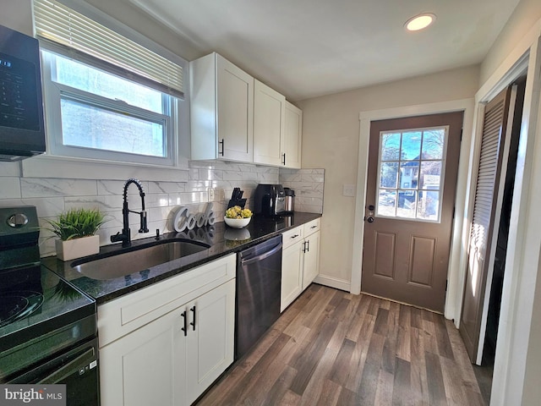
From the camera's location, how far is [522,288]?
1.11m

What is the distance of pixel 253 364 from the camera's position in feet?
5.41

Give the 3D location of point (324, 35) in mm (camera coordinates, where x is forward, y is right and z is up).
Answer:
(1641, 382, 1193)

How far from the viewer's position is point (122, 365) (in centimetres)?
91

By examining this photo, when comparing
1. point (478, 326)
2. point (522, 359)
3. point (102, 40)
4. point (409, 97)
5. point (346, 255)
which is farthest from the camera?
point (346, 255)

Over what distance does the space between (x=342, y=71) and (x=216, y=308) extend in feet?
7.41

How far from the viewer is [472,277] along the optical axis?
1.82 m

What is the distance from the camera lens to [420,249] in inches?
93.2

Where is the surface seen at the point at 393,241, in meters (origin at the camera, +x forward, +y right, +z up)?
(2.49, 1.33, -0.42)

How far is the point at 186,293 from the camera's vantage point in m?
1.16

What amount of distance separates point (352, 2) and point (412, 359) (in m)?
2.43

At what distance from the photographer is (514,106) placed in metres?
1.42

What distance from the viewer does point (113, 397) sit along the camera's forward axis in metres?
0.89

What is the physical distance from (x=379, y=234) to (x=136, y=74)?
2603 millimetres

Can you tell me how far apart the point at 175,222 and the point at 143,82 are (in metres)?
0.97

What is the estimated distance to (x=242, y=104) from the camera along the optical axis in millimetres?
1923

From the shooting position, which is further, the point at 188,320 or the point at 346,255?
the point at 346,255

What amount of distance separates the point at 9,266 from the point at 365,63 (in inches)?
105

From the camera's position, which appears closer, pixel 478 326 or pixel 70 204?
pixel 70 204

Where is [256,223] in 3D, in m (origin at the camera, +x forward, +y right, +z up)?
(2.19, -0.13, -0.20)

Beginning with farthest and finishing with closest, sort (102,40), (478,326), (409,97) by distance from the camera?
(409,97)
(478,326)
(102,40)

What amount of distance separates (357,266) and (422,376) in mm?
1166

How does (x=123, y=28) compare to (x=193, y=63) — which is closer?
(x=123, y=28)
